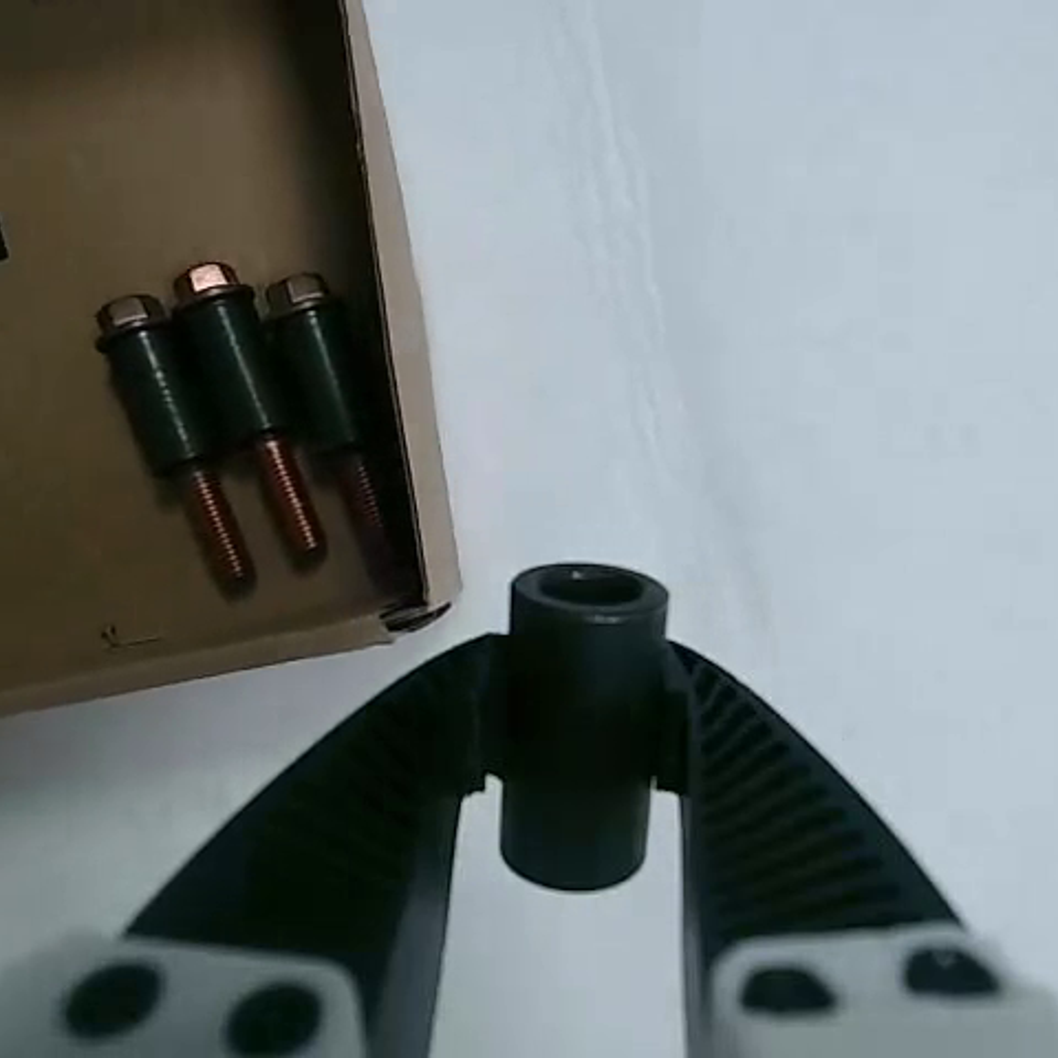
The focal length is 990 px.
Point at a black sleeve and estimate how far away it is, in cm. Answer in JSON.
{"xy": [585, 730], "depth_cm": 12.8}
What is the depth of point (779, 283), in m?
0.248
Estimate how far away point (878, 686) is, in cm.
24.7
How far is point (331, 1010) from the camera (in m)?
0.074
